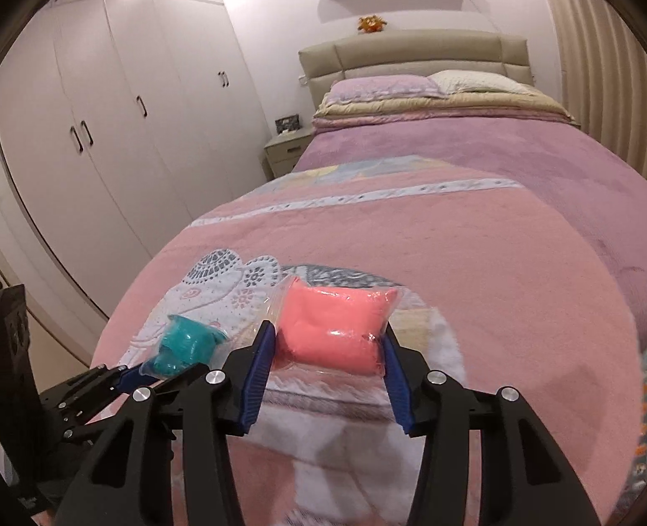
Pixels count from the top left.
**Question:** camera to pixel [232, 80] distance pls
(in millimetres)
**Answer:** 1530 millimetres

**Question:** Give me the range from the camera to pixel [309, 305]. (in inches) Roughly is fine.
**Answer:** 4 inches

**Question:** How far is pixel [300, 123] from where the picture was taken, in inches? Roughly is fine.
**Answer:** 81 inches

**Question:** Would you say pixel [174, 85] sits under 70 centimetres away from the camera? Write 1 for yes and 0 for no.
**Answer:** 0

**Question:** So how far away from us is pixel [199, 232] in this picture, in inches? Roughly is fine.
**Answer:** 13 inches

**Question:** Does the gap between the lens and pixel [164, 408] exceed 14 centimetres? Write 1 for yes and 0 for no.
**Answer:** 0

